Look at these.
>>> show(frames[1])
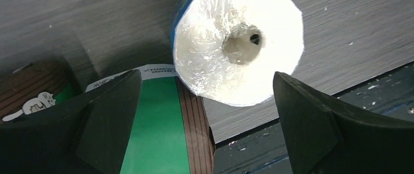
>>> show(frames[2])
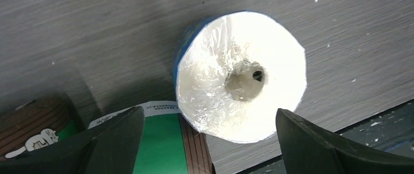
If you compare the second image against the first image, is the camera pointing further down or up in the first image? Down
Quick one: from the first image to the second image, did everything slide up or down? Down
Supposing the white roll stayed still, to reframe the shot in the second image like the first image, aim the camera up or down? Down
